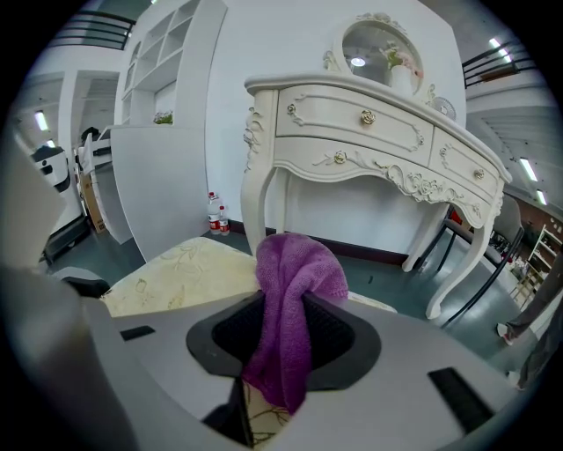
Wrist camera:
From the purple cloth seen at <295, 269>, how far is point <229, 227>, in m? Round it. 1.00 metres
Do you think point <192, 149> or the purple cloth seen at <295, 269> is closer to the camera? The purple cloth seen at <295, 269> is closest.
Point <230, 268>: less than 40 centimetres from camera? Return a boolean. True
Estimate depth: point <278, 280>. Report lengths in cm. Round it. Around 10 centimetres.
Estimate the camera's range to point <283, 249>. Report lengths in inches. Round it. Roughly 5 inches from the viewpoint.
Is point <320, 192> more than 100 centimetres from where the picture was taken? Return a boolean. False
